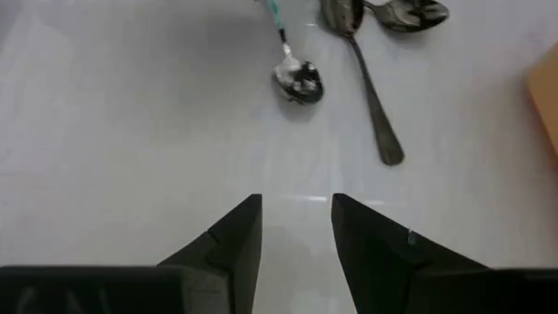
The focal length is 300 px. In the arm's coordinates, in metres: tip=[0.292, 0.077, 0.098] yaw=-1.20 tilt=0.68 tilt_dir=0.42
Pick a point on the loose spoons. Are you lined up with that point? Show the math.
Loose spoons: pixel (298, 82)
Spot straight below the gripper: (288, 227)
Error right in the picture ~ 0.009 m
Error up in the picture ~ 0.108 m
Picture right, in the arm's axes = (cos(yaw), sin(yaw)) = (cos(-1.20), sin(-1.20)) = (0.362, -0.932)
Picture up, in the arm's axes = (-sin(yaw), cos(yaw)) = (0.932, 0.362)
Move = error right * picture right + error up * picture up = 0.009 * (0.362, -0.932) + 0.108 * (0.932, 0.362) = (0.104, 0.031) m
Goal = tip + move = (0.292, 0.077) + (0.104, 0.031) = (0.396, 0.108) m
Distance to move = sqrt(0.104**2 + 0.031**2) = 0.109 m
Lined up (within 0.02 m)? 0.109 >= 0.02, so no
